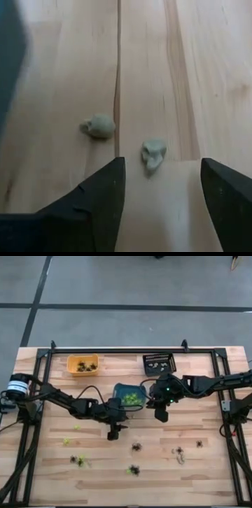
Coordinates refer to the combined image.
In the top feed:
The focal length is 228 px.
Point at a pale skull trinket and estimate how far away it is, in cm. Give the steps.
Position in the image: (154, 154)
Opposite edges: (153, 139), (153, 171)
Apparent size = 171 - 139 = 32 px
Real size ~ 1.7 cm
Depth = focal length * real size / apparent size = 228 * 1.7 / 32 = 12.1 cm
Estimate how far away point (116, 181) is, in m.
0.082
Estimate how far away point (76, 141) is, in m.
0.125
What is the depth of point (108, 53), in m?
0.153
